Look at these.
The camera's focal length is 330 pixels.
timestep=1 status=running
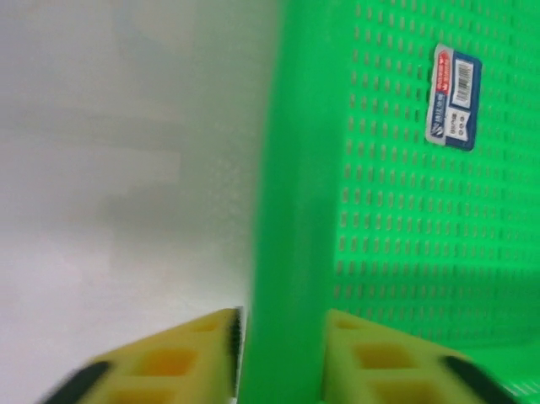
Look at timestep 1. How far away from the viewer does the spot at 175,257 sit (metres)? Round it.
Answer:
0.14 m
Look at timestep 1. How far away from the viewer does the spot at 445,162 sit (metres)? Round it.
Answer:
0.18 m
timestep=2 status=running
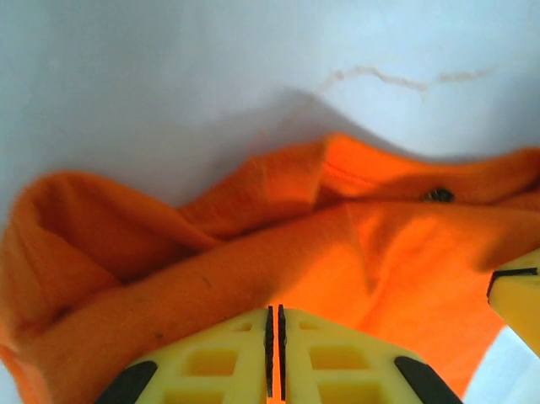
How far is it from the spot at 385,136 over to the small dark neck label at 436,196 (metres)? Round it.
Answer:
0.04 m
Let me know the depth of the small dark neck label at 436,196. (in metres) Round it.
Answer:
0.14 m
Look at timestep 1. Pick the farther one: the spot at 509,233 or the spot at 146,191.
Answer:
the spot at 509,233
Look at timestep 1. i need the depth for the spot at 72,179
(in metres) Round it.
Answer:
0.13 m
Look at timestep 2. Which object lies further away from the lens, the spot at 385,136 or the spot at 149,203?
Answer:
the spot at 385,136
